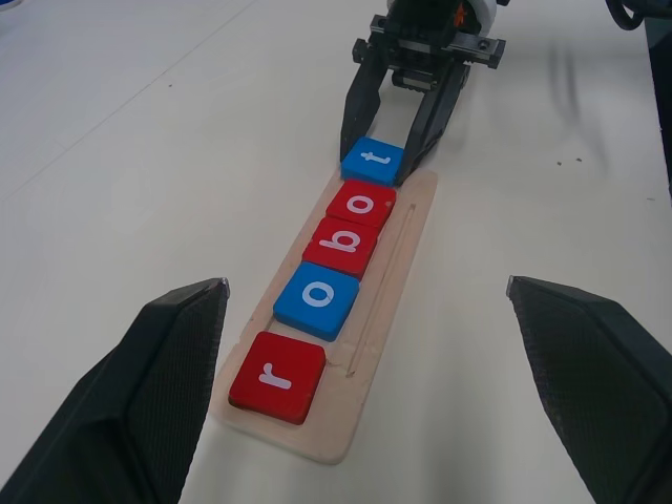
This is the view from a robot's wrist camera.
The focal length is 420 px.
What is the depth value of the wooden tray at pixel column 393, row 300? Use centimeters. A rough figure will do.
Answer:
It's about 20 centimeters away.
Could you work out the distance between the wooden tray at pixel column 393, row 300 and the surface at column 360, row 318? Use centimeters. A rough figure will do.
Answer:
My estimate is 2 centimeters.
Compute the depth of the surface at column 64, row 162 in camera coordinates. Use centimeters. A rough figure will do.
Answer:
Depth: 29 centimeters.
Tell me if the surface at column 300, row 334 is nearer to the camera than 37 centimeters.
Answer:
yep
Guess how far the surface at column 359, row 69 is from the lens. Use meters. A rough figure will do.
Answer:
Roughly 0.26 meters from the viewpoint.
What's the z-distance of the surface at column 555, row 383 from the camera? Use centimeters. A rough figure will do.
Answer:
8 centimeters.
